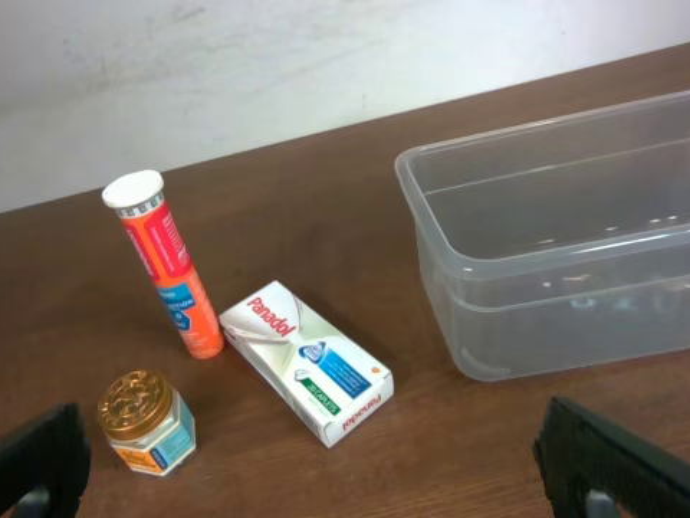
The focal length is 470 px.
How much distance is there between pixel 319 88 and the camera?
0.59 metres

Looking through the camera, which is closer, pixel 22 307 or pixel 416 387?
pixel 416 387

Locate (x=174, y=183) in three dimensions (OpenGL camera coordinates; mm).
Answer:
(-207, 92, -555)

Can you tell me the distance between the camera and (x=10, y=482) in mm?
69

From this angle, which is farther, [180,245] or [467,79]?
[467,79]

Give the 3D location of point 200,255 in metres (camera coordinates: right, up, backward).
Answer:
(-0.135, 0.003, -0.429)

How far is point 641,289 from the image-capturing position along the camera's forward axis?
0.815 feet

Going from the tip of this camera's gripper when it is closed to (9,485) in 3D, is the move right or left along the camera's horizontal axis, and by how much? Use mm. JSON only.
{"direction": "left", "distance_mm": 45}

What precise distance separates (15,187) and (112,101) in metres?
0.18

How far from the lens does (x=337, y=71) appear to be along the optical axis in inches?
23.10

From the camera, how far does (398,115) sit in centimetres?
60.8

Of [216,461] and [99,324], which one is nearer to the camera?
[216,461]

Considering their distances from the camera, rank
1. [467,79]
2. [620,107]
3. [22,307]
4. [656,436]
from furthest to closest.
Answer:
[467,79] > [22,307] > [620,107] > [656,436]

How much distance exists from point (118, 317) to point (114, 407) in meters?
0.15

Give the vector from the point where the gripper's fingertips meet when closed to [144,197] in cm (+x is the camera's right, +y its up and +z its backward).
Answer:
(-10.2, 6.7, -15.2)

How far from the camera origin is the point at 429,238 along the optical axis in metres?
0.24

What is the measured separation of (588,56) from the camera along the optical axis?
0.64 metres

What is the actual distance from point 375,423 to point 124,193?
19.2 centimetres

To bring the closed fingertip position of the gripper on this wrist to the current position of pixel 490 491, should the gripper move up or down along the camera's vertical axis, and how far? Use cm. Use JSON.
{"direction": "down", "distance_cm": 8.0}

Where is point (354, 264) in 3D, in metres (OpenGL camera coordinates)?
(0.007, -0.004, -0.387)

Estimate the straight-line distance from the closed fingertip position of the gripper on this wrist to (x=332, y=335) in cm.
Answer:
19.7

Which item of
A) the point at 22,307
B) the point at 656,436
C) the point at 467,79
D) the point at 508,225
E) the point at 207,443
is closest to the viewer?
the point at 656,436

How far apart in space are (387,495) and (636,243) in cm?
17.2

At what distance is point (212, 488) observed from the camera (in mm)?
251

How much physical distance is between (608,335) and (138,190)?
275 mm

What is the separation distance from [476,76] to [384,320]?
0.43 metres

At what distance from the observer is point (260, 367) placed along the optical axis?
29.4 centimetres
